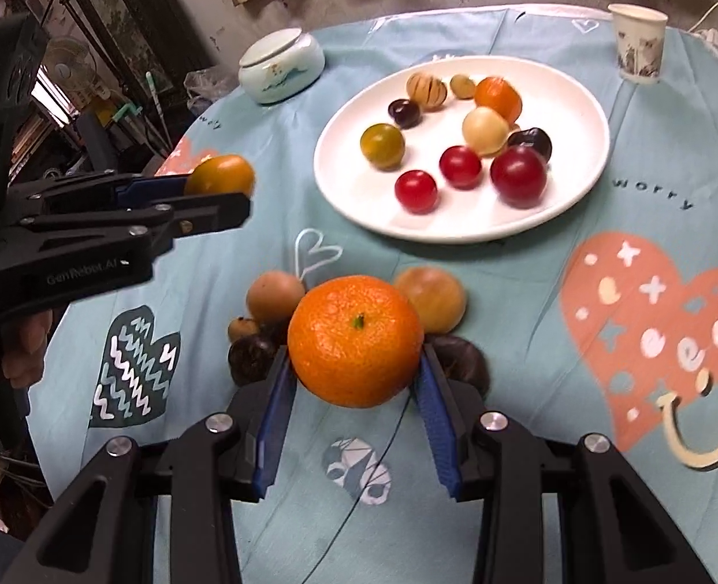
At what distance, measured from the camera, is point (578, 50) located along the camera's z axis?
29.1 centimetres

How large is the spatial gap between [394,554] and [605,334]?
17.0 centimetres

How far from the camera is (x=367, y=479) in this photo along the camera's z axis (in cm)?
18.4

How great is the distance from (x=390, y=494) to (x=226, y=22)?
65.90 inches

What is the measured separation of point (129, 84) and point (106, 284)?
204.0cm

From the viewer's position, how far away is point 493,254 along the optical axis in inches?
8.83

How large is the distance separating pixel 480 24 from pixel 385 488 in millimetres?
568

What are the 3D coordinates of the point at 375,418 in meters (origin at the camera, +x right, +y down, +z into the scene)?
(0.010, 0.075, 0.202)

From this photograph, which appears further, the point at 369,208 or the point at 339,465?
the point at 369,208

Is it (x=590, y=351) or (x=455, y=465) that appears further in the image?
(x=590, y=351)

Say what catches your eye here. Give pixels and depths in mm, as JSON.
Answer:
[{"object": "bumpy tangerine", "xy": [356, 340], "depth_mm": 101}, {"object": "plate", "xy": [583, 159], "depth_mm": 214}]

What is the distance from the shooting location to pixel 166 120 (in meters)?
1.440

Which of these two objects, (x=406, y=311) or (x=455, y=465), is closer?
(x=455, y=465)

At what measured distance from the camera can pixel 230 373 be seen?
9.97 inches

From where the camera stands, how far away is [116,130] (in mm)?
2354

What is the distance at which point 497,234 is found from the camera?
193 mm

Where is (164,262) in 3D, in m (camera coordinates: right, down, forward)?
(-0.220, -0.030, 0.359)

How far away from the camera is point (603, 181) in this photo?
21.6 centimetres
